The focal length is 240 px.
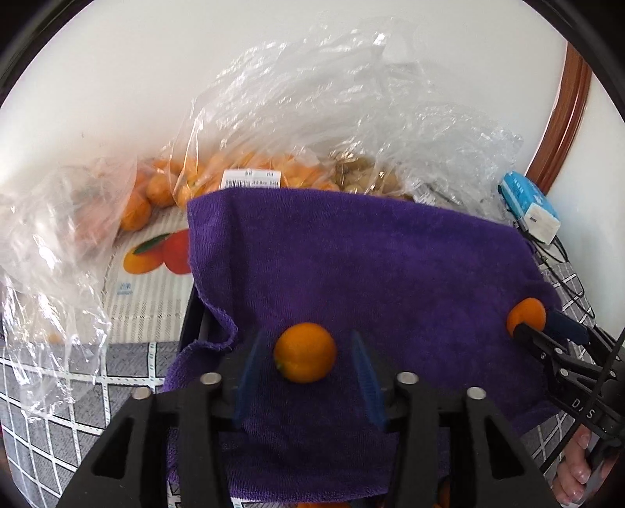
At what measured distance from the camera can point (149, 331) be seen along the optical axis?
5.53 inches

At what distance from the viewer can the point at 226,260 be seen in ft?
0.500

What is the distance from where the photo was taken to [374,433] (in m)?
0.115

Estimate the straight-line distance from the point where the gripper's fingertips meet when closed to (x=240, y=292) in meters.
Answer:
0.057

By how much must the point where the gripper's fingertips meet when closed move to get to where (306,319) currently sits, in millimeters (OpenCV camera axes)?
(-1, -3, 26)

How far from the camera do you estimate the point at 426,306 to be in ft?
0.566

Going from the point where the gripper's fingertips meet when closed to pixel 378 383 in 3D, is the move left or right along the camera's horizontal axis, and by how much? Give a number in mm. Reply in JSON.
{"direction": "right", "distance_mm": 24}

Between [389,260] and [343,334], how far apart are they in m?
0.080

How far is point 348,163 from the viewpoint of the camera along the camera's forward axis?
0.766ft

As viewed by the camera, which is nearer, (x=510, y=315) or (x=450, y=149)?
(x=510, y=315)

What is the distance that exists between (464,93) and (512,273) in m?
0.271

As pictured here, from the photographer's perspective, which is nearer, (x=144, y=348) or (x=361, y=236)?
(x=144, y=348)

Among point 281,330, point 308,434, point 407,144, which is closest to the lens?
point 308,434

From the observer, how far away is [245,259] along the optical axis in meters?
0.174

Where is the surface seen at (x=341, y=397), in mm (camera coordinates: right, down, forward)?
(19, 75, 127)

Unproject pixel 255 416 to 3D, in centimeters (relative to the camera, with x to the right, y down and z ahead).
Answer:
(-3.0, 8.1, 11.4)

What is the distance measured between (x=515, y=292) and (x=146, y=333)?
346 millimetres

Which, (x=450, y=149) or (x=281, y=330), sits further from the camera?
(x=450, y=149)

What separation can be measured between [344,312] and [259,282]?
0.209 ft

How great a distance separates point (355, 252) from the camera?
0.644 ft

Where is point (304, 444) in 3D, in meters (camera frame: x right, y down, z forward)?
(-0.002, 0.096, 0.108)

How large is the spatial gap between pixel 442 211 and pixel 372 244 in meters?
0.081

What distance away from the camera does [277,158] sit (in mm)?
208

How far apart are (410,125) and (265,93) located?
166mm

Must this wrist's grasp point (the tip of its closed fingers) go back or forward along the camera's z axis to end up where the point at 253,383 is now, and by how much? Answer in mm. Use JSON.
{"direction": "back", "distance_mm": 51}

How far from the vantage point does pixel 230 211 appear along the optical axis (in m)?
0.170

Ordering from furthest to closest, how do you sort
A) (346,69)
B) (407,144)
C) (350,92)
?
1. (407,144)
2. (350,92)
3. (346,69)
